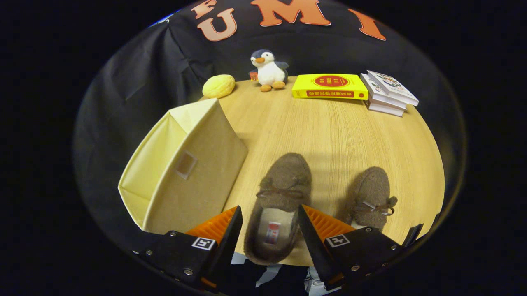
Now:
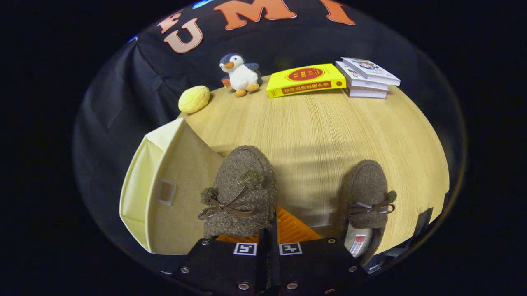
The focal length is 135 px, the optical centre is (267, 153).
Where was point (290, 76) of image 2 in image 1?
[316, 81]
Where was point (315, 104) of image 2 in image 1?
[336, 110]
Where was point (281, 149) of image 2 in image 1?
[299, 146]
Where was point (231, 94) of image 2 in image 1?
[256, 87]
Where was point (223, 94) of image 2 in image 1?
[248, 87]
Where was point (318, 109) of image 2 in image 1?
[338, 116]
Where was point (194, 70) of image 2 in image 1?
[222, 60]
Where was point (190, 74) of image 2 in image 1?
[217, 62]
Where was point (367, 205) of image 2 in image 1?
[371, 205]
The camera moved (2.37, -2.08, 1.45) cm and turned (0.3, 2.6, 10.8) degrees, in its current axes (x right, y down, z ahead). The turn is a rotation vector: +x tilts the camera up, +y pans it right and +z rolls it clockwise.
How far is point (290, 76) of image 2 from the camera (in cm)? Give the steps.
Same point in image 1: (316, 81)
Lens distortion: too large to triangulate
Estimated depth ≈ 40.1 cm
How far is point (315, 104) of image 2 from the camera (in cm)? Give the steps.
Same point in image 1: (336, 110)
Lens distortion: too large to triangulate
Estimated depth ≈ 35.2 cm
